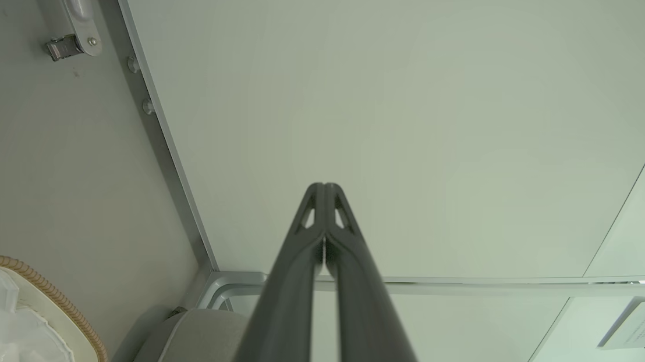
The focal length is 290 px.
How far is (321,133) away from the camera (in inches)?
24.31

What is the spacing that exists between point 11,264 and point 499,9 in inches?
28.81

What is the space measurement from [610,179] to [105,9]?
110.8cm

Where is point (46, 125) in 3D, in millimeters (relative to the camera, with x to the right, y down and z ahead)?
(-437, -89, 424)

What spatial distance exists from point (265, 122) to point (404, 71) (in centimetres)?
29.8

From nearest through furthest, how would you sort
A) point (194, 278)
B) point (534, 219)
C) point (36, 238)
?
point (36, 238), point (534, 219), point (194, 278)

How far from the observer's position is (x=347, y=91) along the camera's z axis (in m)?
0.562

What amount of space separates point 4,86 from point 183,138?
312 millimetres

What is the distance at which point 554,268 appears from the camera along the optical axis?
0.785m

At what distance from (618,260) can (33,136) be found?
1.302 m

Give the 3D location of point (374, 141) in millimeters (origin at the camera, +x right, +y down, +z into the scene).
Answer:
(112, -85, 618)

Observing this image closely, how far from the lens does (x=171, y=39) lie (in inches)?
20.69

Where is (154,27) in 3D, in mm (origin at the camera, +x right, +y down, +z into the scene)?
(-314, -289, 513)

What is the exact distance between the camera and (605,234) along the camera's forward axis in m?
0.700

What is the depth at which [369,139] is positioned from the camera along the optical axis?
0.616 metres

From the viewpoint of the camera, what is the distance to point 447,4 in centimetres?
46.5

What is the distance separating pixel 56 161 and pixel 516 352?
4.613ft

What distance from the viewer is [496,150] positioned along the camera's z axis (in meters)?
0.602

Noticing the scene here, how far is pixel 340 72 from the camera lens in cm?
54.3

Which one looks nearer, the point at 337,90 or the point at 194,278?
the point at 337,90

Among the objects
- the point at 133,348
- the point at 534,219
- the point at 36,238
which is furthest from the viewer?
the point at 534,219

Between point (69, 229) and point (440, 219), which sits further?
point (440, 219)

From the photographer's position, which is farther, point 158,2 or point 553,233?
point 553,233
